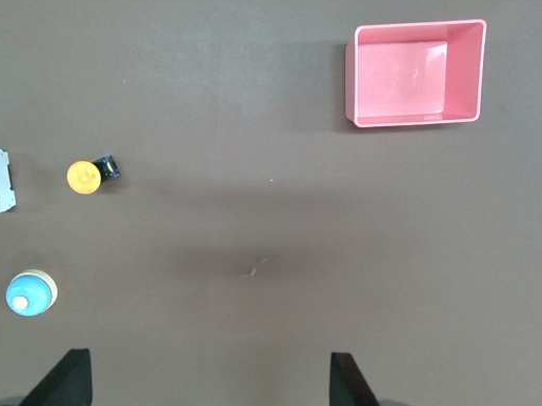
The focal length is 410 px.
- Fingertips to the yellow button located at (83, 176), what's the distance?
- 0.365 meters
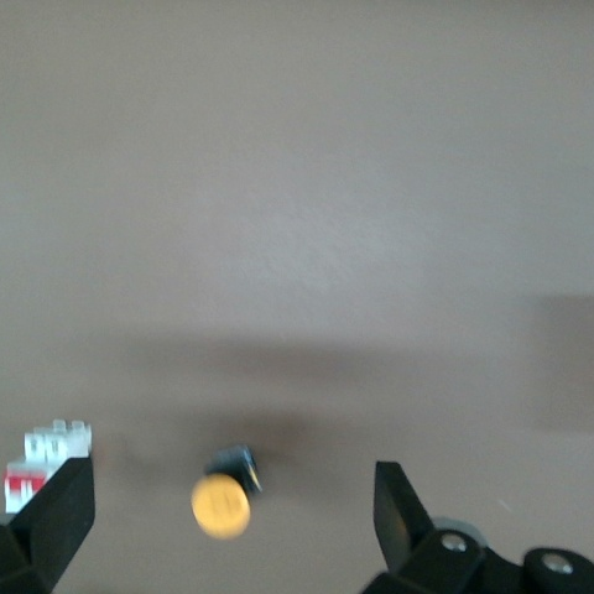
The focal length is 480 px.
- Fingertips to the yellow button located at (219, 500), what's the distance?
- 0.183 meters
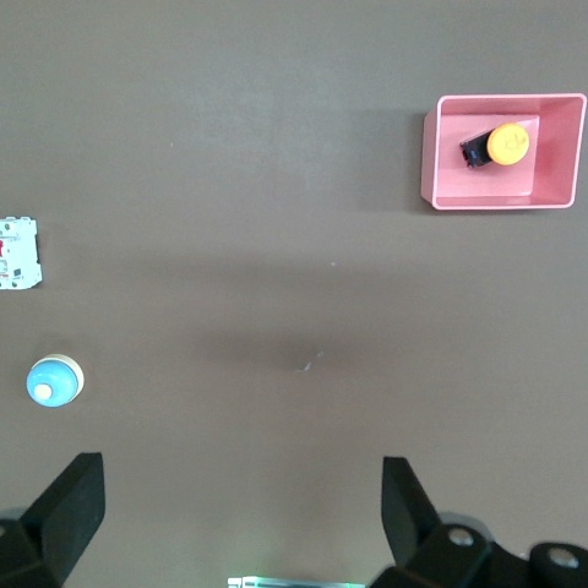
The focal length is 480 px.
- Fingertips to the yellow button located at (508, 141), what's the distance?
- 0.427 meters
